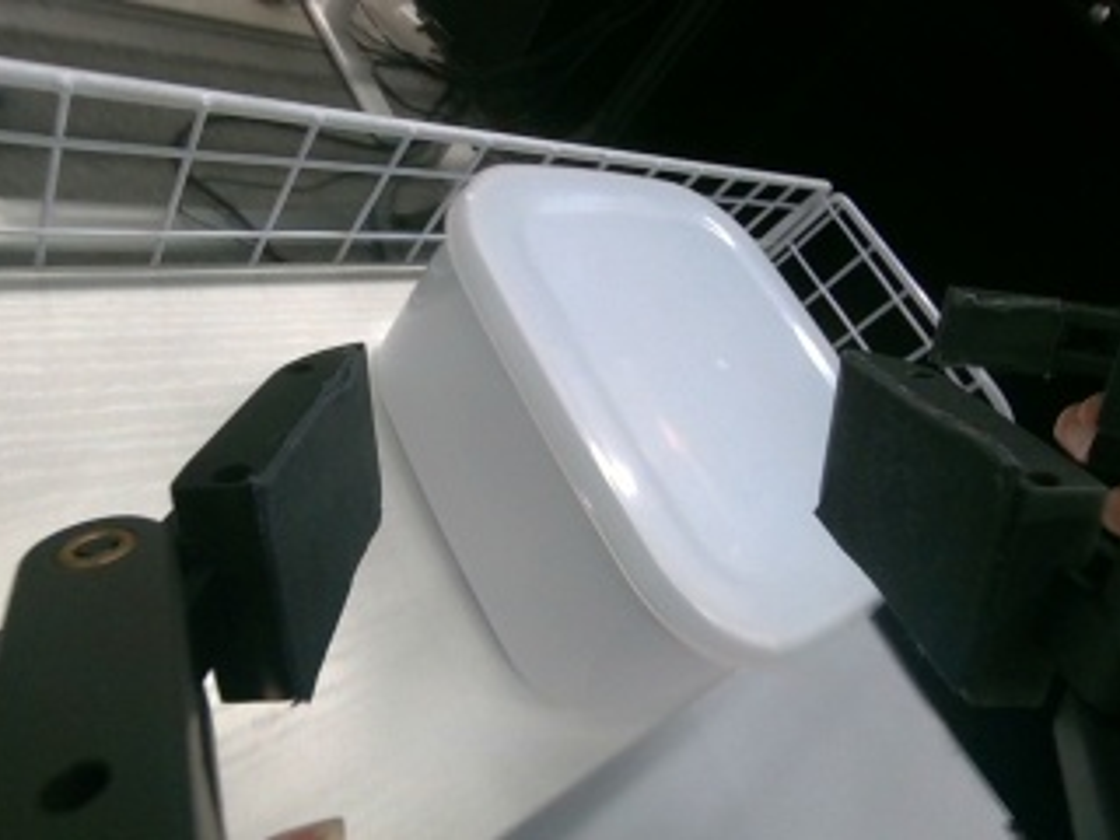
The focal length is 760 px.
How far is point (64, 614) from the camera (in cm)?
6.3
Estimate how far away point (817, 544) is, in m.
0.342
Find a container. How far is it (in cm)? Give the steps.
Position in the image: (607, 358)
Opposite edges: (501, 167), (751, 668)
Span in pixels = √((751 − 501)² + (668 − 167)²) = 560 px
True span ≈ 25.2 cm
Depth = focal length × true span ÷ span in pixels = 760 × 25.2 ÷ 560 = 34.2 cm
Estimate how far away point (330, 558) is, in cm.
9.1
